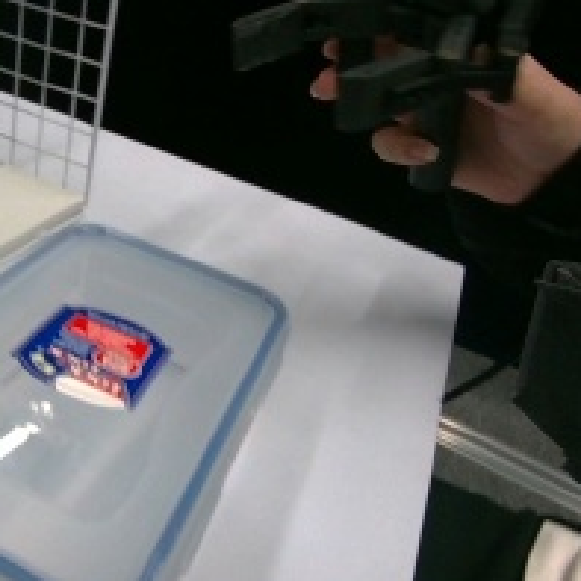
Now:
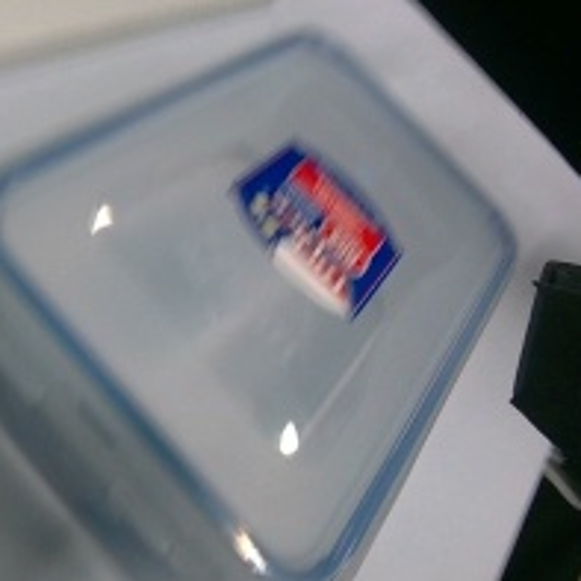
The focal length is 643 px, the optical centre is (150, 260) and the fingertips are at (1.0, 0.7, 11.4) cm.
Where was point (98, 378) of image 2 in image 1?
out of view
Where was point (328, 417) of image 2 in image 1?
[121, 489]
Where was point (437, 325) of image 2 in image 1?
[215, 391]
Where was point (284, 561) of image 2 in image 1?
out of view
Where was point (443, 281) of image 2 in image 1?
[217, 358]
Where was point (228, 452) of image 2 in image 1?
[27, 531]
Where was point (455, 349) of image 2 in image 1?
[234, 403]
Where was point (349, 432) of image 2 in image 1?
[140, 489]
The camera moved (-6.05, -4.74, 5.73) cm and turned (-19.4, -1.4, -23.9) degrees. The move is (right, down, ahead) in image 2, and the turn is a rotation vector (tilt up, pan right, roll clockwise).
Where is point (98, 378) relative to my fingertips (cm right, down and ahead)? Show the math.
Match in image 1: out of view, so can't triangulate
Depth by eye: about 13.0 cm
Right of the camera = (x - centre x) * depth / focal length = (98 - 150) * 13.0 / 643 = -1.1 cm
Down from the camera = (y - centre y) * depth / focal length = (378 - 260) * 13.0 / 643 = 2.4 cm
From the fingertips = (right, down, depth) - fingertips = (-1.1, 2.4, 13.0) - (1.0, 0.7, 11.4) = (-2.1, 1.7, 1.6) cm
Between the fingers? no
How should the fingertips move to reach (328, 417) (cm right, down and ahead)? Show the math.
Match in image 1: (121, 489)
Lens distortion: small
Without the rotation = (121, 489) rotated by (19.4, 1.4, 23.9) degrees = (96, 242)
Shift in x = 96 - 328 = -232 px
Pixels from centre = 96 - 150 = -54 px
Depth = (focal length * move right - pixels from centre * move ahead) / shift = (643 * (-6.05) - (-54) * 5.73) / (-232) = (-3890.15 - (-309.42)) / (-232) = -3580.73 / (-232) = 15.4 cm
Right of the camera = (x - centre x) * depth / focal length = (328 - 150) * 15.4 / 643 = 4.3 cm
Down from the camera = (y - centre y) * depth / focal length = (417 - 260) * 15.4 / 643 = 3.8 cm
From the fingertips = (right, down, depth) - fingertips = (4.3, 3.8, 15.4) - (1.0, 0.7, 11.4) = (3.3, 3.1, 4.0) cm
Between the fingers? no
